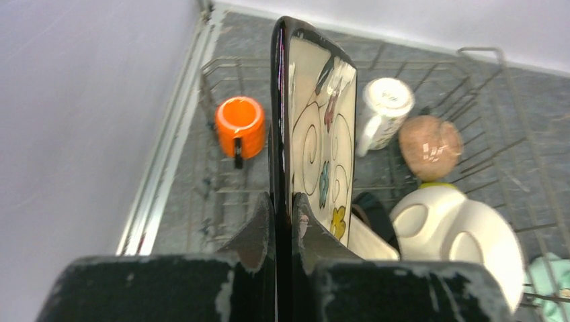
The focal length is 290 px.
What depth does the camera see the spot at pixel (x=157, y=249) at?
54.0 cm, roughly.
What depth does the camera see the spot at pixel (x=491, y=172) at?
64.2 cm, roughly.
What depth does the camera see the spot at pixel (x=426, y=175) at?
52.2 cm, roughly.
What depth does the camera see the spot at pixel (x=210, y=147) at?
60.9 cm, roughly.
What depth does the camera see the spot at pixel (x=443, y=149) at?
50.2 cm, roughly.
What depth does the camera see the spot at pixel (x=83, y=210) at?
45.6 cm, roughly.
